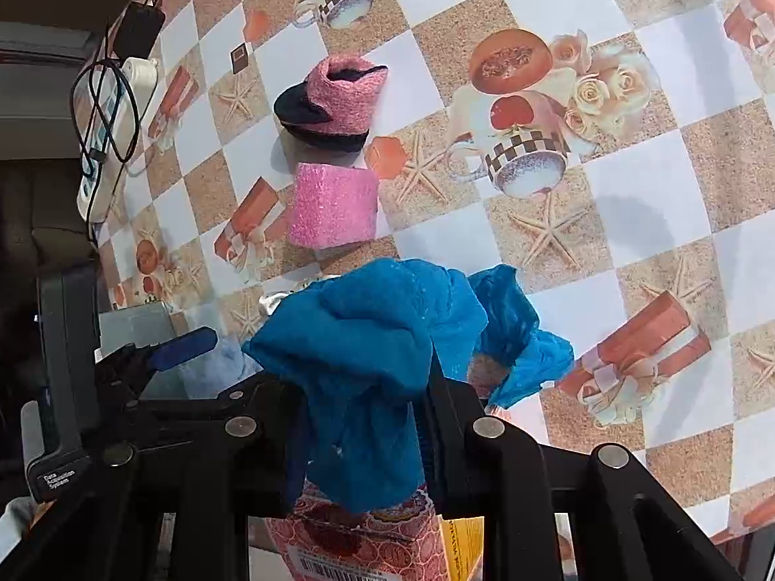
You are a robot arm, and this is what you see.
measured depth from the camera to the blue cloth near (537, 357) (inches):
8.1
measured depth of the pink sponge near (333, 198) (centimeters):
22.9
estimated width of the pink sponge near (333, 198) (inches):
1.8
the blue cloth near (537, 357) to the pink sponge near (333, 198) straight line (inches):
5.7
